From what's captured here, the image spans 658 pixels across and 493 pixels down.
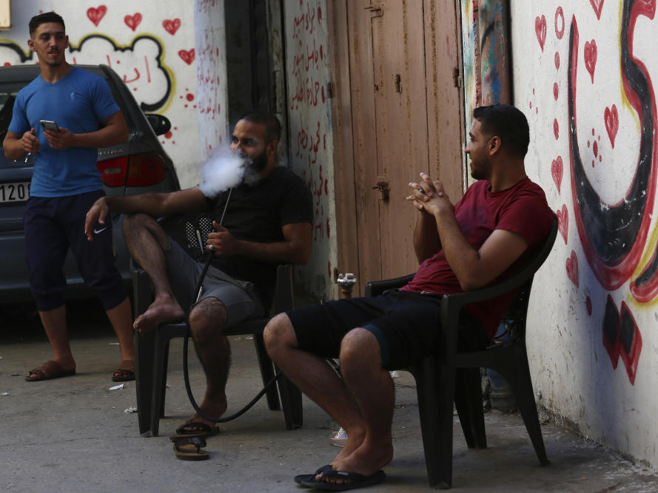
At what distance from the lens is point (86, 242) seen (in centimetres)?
1050

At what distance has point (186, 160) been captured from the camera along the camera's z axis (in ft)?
71.8

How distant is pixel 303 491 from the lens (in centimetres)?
654

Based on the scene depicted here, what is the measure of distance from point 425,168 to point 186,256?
100 inches

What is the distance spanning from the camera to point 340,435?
778 cm

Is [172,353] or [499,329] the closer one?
[499,329]

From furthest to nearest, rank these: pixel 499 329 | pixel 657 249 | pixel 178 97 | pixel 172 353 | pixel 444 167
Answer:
pixel 178 97, pixel 172 353, pixel 444 167, pixel 499 329, pixel 657 249

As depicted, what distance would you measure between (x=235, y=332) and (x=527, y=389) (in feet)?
5.57

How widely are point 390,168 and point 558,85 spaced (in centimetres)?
441

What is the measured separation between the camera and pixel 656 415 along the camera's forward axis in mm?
6178

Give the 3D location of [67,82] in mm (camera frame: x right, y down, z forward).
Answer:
(-1473, -927, 10570)

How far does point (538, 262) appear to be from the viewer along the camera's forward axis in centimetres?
656

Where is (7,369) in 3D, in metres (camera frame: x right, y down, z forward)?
(-1.97, 0.76, 11.50)

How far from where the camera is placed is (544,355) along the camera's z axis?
8.24m

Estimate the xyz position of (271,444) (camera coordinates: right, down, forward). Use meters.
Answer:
(-0.24, 0.84, 7.90)

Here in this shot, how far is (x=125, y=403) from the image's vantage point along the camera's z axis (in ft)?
31.2

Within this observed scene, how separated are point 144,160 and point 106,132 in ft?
4.35

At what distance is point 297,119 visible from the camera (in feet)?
54.2

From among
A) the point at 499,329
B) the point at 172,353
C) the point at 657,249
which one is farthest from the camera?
the point at 172,353

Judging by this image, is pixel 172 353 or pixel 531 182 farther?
pixel 172 353

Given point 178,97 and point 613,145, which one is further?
point 178,97

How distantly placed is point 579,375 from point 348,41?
244 inches

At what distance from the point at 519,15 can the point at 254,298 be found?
5.66 ft
